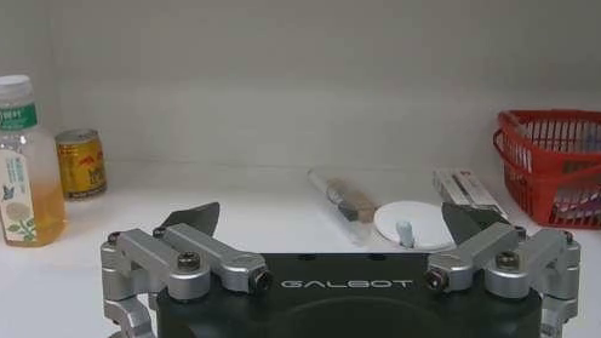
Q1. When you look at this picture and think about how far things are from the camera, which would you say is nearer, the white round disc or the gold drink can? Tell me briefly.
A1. That's the white round disc.

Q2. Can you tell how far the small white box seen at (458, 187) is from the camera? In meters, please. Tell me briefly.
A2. Maybe 0.694m.

